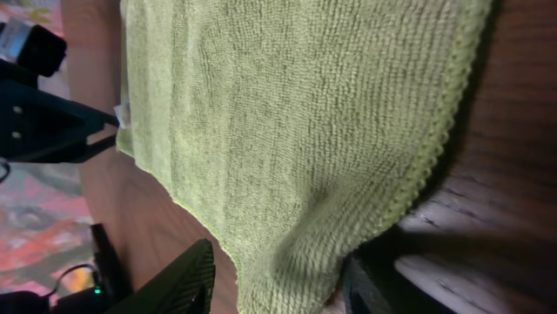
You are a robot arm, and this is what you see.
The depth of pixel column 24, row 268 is 40.5 inches.
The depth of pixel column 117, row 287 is 16.7 inches.
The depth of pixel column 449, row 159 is 2.6 inches.
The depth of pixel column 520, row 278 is 2.3 inches.
